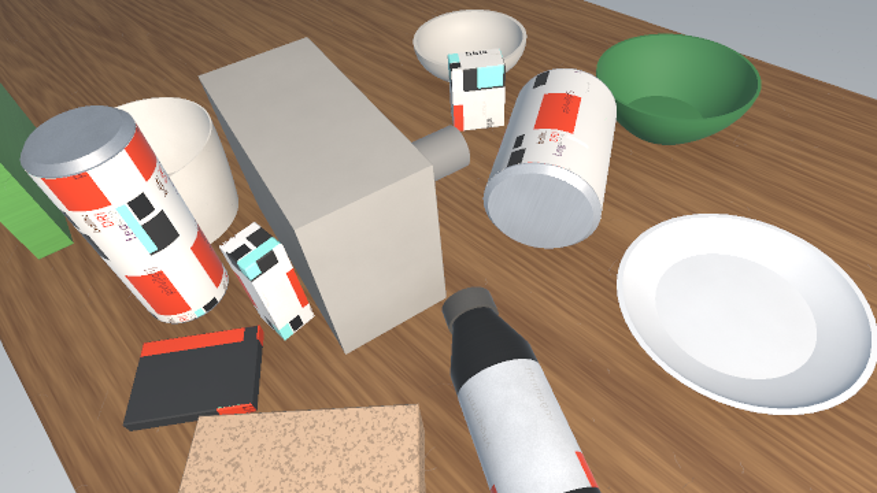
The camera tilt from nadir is 40°.
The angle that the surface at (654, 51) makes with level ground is 67°.
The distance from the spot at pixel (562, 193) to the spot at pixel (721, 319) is 0.12 m.
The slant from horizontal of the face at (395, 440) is 0°.
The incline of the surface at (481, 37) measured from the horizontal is 44°.
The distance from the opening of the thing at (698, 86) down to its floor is 0.04 m.
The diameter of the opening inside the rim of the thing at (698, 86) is 0.11 m.
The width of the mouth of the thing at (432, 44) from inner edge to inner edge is 0.10 m.
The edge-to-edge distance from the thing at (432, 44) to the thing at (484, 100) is 0.01 m.
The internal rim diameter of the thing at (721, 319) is 0.13 m.
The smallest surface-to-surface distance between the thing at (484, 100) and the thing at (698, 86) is 0.07 m.
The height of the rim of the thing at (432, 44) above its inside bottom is 0.03 m.
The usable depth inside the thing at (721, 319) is 0.01 m.
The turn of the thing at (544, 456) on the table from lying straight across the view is 73°.
